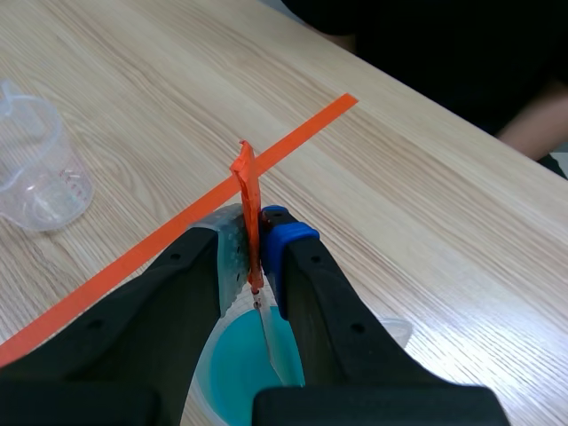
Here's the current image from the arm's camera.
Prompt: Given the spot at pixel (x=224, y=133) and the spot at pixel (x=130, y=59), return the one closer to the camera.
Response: Pretty sure it's the spot at pixel (x=224, y=133).

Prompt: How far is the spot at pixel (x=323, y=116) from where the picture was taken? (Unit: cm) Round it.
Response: Maybe 39 centimeters.

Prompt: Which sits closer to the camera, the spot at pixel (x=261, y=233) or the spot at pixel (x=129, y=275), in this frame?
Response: The spot at pixel (x=261, y=233) is closer.

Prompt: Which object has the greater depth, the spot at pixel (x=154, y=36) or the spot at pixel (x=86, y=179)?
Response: I think the spot at pixel (x=154, y=36).

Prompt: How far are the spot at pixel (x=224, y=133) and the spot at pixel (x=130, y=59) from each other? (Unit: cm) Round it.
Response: Estimated: 18 centimeters.

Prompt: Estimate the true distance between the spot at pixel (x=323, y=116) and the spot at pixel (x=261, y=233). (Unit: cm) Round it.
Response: Somewhere around 30 centimeters.

